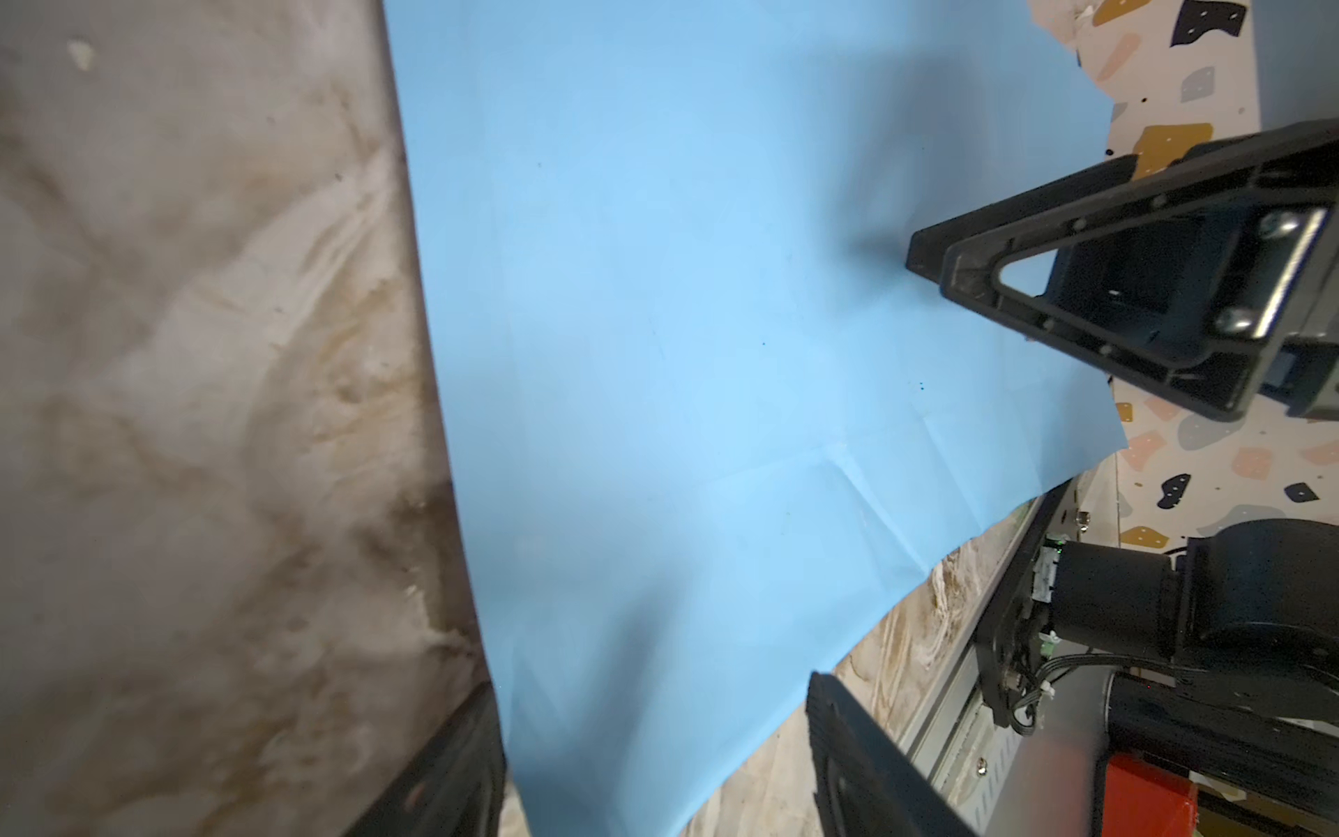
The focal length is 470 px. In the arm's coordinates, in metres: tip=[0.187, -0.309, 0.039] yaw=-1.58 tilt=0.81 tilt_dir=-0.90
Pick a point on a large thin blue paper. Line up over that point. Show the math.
Large thin blue paper: pixel (736, 425)
Spot straight below the gripper: (596, 672)
Error right in the picture ≈ 0.041 m
Error up in the picture ≈ 0.054 m
Picture right, in the arm's axes = (cos(yaw), sin(yaw)) = (cos(-1.58), sin(-1.58)) = (-0.009, -1.000)
Picture up, in the arm's axes = (-sin(yaw), cos(yaw)) = (1.000, -0.009)
Move = error right × picture right + error up × picture up = 0.041 × (-0.009, -1.000) + 0.054 × (1.000, -0.009) = (0.054, -0.041) m
New position = tip + move = (0.187, -0.309) + (0.054, -0.041) = (0.241, -0.350) m
Length of the move = √(0.054² + (-0.041)²) = 0.068 m
Lined up to begin with (within 0.02 m)? 0.068 ≥ 0.02, so no
